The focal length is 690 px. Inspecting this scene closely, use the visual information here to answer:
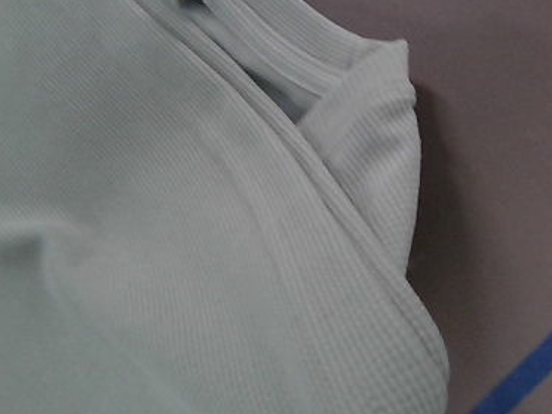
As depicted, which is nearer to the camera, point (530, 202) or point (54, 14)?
point (530, 202)

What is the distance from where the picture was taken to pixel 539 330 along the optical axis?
10.00 inches

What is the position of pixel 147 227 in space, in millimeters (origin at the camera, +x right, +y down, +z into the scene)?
(-50, 8, 276)

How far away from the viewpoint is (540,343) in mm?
255

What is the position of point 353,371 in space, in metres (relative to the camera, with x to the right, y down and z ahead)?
(0.019, 0.039, 0.165)

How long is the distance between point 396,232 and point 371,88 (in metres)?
0.055

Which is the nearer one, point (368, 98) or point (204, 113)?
point (368, 98)

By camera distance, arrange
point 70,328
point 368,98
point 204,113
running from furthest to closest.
1. point 70,328
2. point 204,113
3. point 368,98

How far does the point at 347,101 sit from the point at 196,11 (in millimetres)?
72

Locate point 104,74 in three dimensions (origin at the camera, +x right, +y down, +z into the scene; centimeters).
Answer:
(-6.8, -5.2, 27.3)

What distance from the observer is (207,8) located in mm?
268

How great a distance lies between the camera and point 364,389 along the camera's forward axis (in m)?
0.162

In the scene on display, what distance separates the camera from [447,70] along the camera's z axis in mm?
250

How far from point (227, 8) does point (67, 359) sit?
16.1cm

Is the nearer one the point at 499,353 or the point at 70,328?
the point at 499,353

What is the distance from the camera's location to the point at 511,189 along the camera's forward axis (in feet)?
0.820

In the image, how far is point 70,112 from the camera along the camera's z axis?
0.278 m

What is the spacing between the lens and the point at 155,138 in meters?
0.274

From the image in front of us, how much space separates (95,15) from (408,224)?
0.486ft

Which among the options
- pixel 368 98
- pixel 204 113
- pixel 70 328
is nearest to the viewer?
pixel 368 98

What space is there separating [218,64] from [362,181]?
3.04 inches

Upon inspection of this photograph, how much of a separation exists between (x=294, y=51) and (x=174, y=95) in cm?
5.1

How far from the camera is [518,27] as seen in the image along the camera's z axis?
0.790 feet
